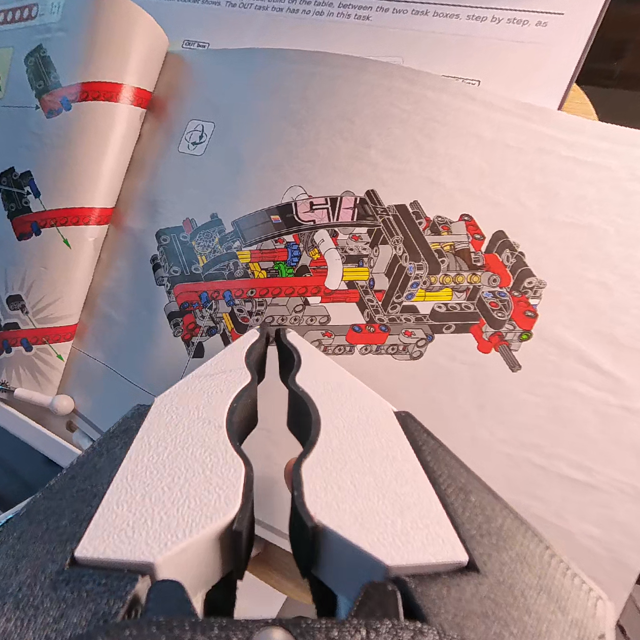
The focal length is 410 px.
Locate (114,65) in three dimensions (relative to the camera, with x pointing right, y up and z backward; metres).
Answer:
(-0.096, 0.114, -0.193)

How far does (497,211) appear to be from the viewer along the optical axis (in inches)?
6.48

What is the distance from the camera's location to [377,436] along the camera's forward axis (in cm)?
8.7

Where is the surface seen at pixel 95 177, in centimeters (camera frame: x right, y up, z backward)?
(-10.7, 6.4, -19.0)

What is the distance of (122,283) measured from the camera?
0.187m

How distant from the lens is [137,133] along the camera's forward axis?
204mm

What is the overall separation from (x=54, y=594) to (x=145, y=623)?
17 mm

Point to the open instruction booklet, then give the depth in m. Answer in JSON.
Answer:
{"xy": [474, 177], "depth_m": 0.168}

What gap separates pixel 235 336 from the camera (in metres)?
0.167

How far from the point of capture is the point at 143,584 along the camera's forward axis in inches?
2.11

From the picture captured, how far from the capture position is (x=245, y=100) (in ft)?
0.627

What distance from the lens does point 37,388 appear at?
0.183m
